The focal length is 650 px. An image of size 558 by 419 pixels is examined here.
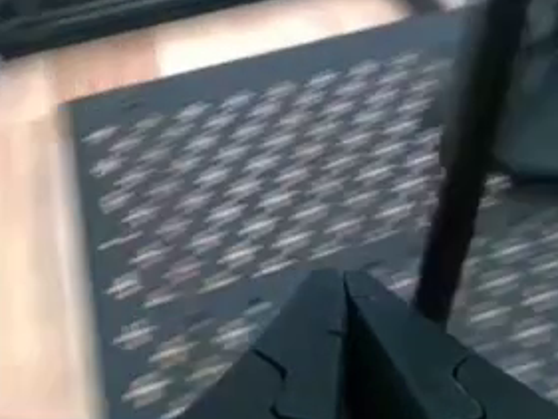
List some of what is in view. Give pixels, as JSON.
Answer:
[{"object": "dark stem", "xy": [479, 86]}]

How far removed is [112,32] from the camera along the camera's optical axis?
0.494 m

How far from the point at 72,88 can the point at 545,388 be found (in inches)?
15.33

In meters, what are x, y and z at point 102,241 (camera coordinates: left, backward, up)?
(0.052, -0.191, -0.009)

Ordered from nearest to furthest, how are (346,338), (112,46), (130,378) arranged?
(346,338)
(130,378)
(112,46)

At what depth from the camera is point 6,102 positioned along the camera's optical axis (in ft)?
1.483

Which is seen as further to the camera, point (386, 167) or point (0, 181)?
point (0, 181)

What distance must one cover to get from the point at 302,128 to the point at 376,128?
0.024m

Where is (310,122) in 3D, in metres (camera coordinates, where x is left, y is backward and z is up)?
(-0.011, -0.217, 0.029)

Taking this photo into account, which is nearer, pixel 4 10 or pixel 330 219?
pixel 330 219

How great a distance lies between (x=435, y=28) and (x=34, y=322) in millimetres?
243

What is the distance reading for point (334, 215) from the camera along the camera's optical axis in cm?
19.2

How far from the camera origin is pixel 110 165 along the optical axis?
0.691 ft

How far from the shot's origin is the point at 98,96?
0.768 feet

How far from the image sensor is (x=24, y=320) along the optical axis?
338 mm

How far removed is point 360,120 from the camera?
0.711 ft

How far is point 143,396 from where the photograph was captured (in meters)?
0.159

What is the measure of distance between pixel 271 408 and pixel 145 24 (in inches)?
18.66
